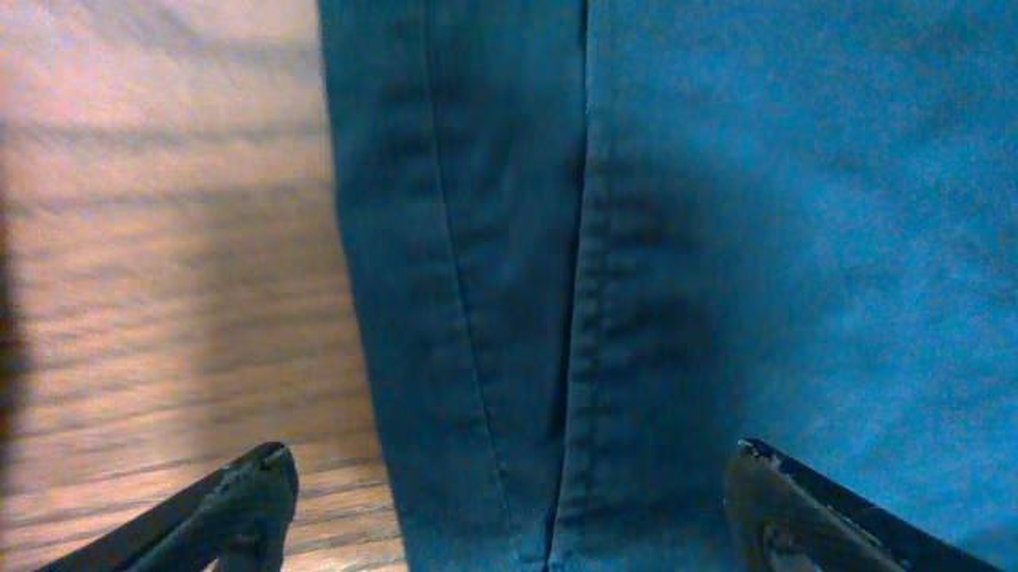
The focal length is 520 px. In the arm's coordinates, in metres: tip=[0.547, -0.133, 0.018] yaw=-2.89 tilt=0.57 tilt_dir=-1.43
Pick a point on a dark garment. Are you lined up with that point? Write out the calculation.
Dark garment: at (676, 205)
Spot straight below the gripper: (500, 445)
Gap right in the picture: about 0.043 m
Gap up in the picture: about 0.058 m
Picture right, in the arm's axes = (cos(yaw), sin(yaw)) = (cos(-2.89), sin(-2.89)) = (-0.969, -0.249)
Picture up, in the arm's axes = (-sin(yaw), cos(yaw)) = (0.249, -0.969)
Move = gap right * picture right + gap up * picture up = 0.043 * (-0.969, -0.249) + 0.058 * (0.249, -0.969) = (-0.027, -0.067) m
Target = tip + move = (0.547, -0.133) + (-0.027, -0.067) = (0.520, -0.200) m
Distance to move = sqrt((-0.027)^2 + (-0.067)^2) = 0.072 m
Lined up (within 0.02 m)? 0.072 >= 0.02, so no
